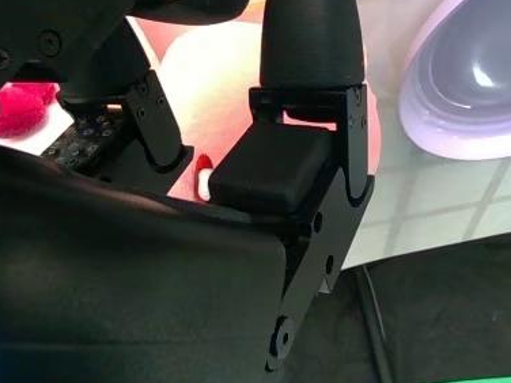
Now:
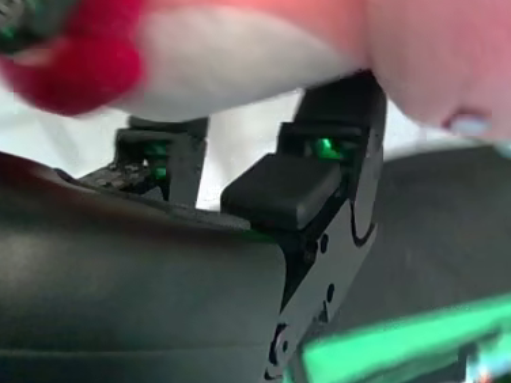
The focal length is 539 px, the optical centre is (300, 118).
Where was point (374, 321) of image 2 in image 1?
[462, 376]
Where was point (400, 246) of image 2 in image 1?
[488, 310]
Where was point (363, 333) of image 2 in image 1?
out of view
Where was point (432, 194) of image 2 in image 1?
out of view
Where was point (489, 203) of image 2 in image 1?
out of view
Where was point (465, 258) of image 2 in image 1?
out of view
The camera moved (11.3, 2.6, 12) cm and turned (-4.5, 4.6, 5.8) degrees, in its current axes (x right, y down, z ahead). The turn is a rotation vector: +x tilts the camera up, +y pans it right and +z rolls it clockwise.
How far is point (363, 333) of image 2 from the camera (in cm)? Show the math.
Match in image 1: out of view, so can't triangulate
Depth ~ 71.9 cm
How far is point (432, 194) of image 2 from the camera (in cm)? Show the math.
Match in image 1: out of view, so can't triangulate
Depth ~ 83.0 cm
